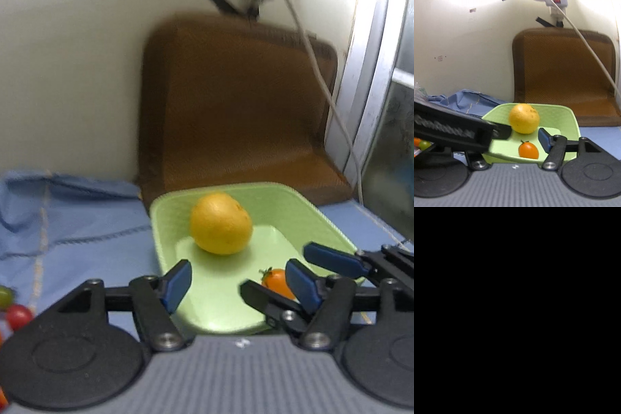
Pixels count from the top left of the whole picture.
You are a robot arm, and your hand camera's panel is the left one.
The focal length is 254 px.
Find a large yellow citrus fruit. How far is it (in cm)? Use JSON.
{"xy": [221, 223], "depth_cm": 23.8}
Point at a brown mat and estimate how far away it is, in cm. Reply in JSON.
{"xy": [236, 107], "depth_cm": 37.7}
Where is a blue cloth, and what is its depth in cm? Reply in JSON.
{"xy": [49, 217], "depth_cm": 27.0}
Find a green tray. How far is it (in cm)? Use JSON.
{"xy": [320, 217], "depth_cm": 26.9}
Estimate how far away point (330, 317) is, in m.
0.07
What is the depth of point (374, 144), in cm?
50.7
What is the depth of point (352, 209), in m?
0.41
